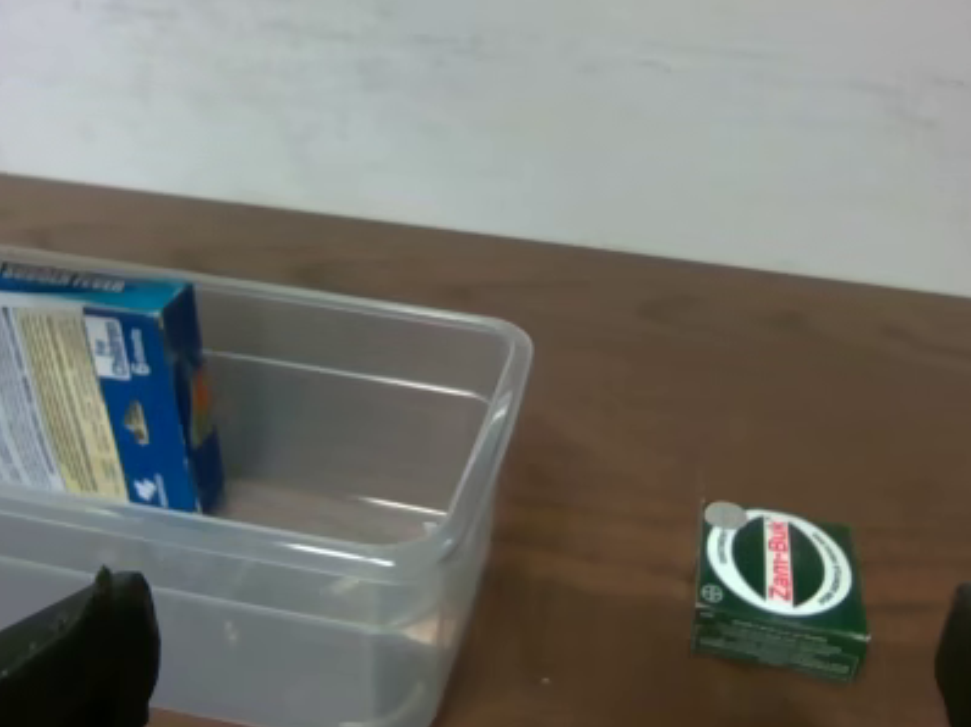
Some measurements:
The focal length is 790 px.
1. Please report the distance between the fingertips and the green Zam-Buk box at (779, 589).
About 0.225 m.
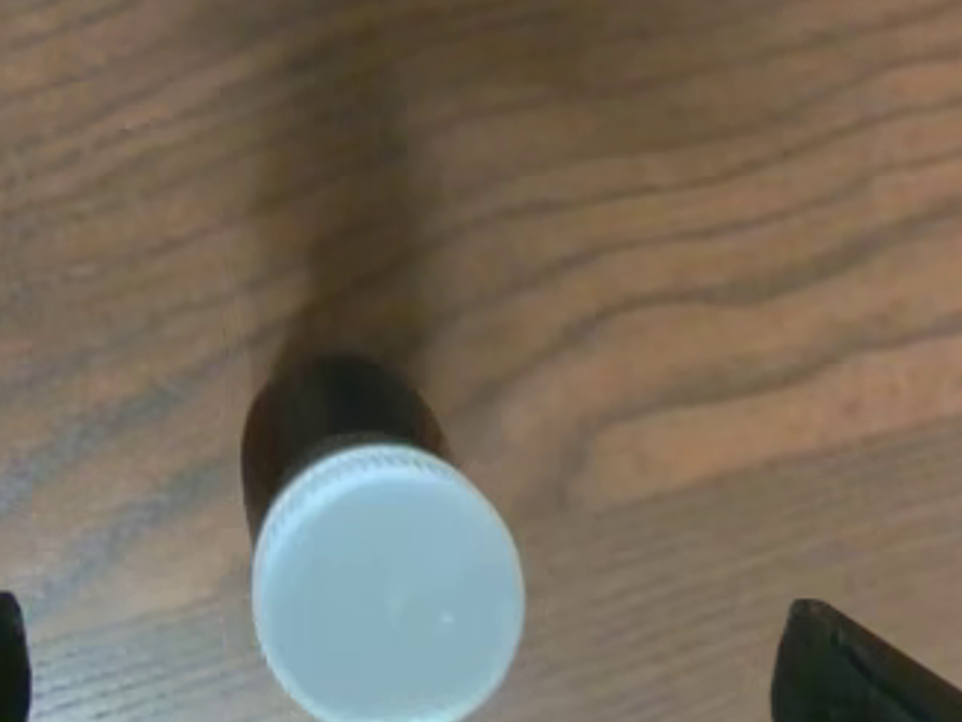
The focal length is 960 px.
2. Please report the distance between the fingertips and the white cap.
About 0.012 m.
